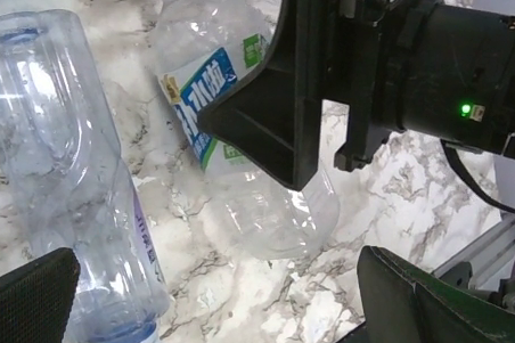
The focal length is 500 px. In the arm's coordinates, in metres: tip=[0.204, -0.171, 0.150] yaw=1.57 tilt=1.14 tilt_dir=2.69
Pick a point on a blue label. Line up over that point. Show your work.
Blue label: pixel (213, 78)
Spot straight below the gripper: (28, 247)
Gap right in the picture: about 0.076 m
Gap up in the picture: about 0.093 m
Picture right, in the arm's axes = (cos(yaw), sin(yaw)) = (cos(1.57), sin(1.57)) = (0.001, 1.000)
Picture up, in the arm's axes = (-sin(yaw), cos(yaw)) = (-1.000, 0.001)
Move = gap right * picture right + gap up * picture up = 0.076 * (0.001, 1.000) + 0.093 * (-1.000, 0.001) = (-0.093, 0.076) m
New position = tip + move = (0.204, -0.171) + (-0.093, 0.076) = (0.111, -0.095) m
Length of the move = sqrt((-0.093)^2 + 0.076^2) = 0.120 m
Already lined up (within 0.02 m)? 0.120 >= 0.02, so no
